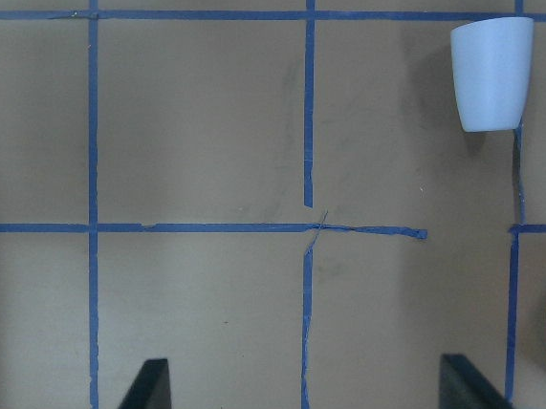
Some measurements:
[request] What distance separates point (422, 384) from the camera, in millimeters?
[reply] About 518 mm
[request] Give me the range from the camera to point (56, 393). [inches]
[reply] About 20.0 in
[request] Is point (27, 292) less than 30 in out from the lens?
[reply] Yes
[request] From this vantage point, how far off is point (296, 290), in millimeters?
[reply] About 509 mm
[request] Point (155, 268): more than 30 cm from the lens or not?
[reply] Yes
